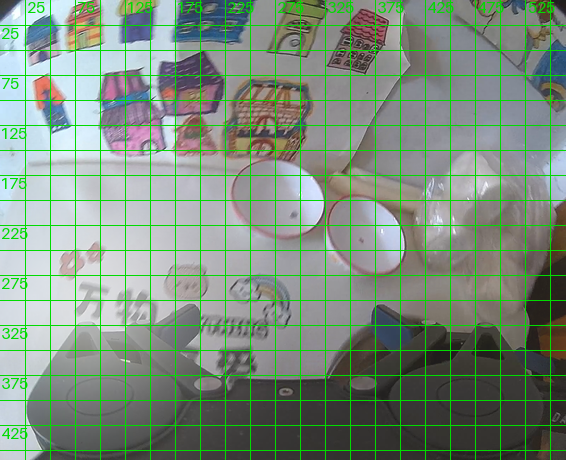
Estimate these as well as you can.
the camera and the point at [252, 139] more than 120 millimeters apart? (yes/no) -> Yes.
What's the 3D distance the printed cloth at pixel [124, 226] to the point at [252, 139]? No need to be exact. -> 159 millimeters.
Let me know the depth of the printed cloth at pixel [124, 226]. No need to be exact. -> 232 millimeters.
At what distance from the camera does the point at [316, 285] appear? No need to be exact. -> 253 millimeters.
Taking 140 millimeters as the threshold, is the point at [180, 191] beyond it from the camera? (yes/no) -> Yes.
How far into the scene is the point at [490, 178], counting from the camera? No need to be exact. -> 188 millimeters.
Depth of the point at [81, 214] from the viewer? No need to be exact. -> 223 millimeters.
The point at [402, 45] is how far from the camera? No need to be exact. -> 160 millimeters.
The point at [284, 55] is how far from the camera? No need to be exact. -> 178 millimeters.
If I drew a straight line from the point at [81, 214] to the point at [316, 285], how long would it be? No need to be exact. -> 262 millimeters.
